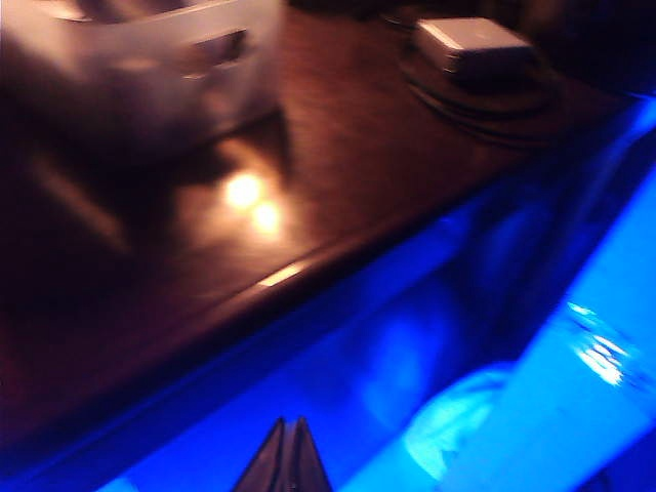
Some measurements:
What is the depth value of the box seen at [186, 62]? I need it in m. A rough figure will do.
0.28 m, roughly.

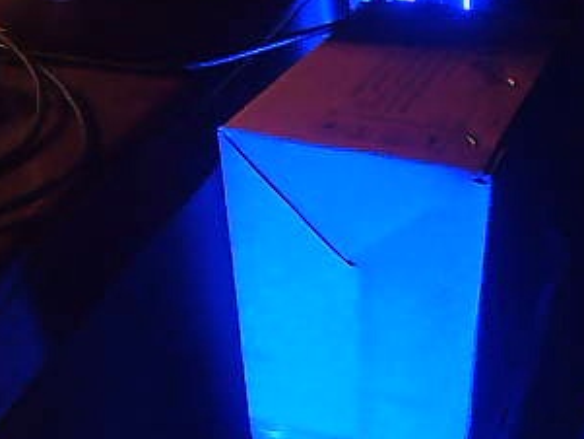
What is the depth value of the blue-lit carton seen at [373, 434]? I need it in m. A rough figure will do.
0.41 m, roughly.

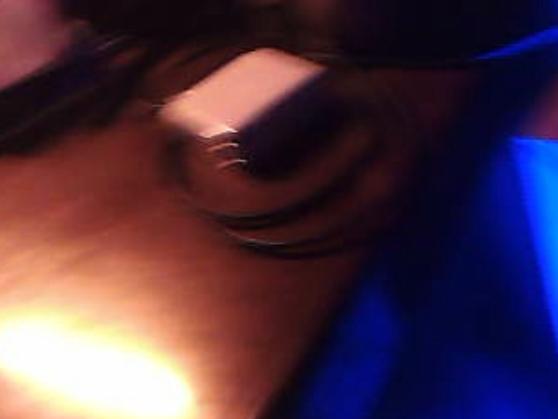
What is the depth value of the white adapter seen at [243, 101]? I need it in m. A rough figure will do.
0.52 m, roughly.

